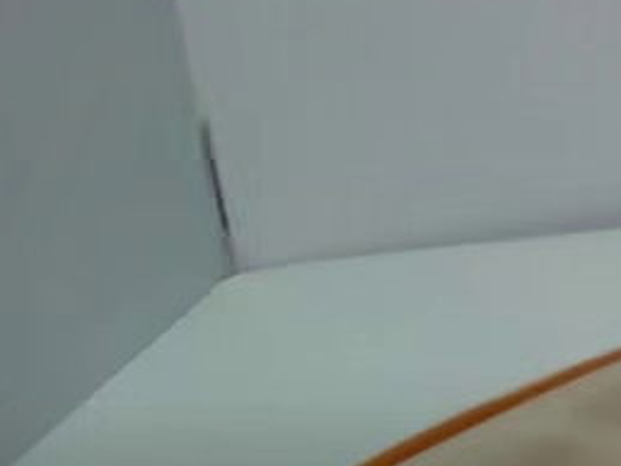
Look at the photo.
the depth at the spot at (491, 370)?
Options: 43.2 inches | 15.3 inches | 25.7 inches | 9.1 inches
25.7 inches

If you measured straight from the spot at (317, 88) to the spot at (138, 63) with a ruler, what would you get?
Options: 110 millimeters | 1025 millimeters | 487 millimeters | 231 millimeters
110 millimeters

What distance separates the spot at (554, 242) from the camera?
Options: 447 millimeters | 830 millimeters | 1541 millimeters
830 millimeters

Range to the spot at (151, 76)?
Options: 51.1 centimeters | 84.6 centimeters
84.6 centimeters

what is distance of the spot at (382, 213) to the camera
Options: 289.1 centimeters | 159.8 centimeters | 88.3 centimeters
88.3 centimeters

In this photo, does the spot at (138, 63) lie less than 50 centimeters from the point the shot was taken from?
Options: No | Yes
No

